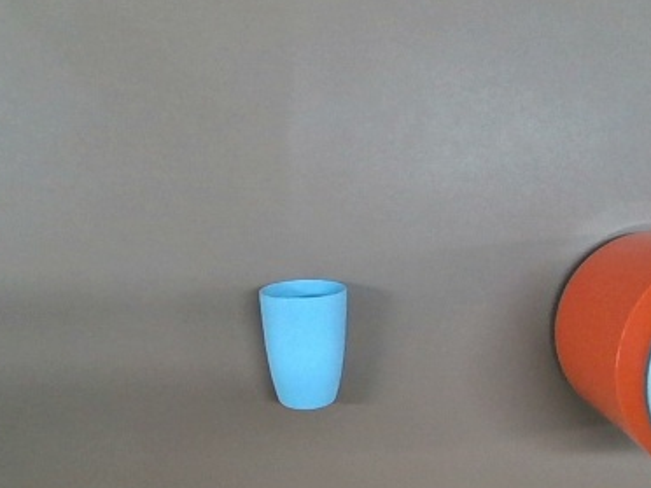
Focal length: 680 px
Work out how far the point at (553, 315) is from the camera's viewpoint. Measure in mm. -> around 627 millimetres
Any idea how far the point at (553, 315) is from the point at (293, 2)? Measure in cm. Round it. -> around 38 centimetres
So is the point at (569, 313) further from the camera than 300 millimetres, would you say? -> yes
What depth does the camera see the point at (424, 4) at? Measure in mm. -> around 615 millimetres
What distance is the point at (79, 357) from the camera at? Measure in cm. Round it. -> around 67 centimetres
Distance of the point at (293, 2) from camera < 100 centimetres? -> yes
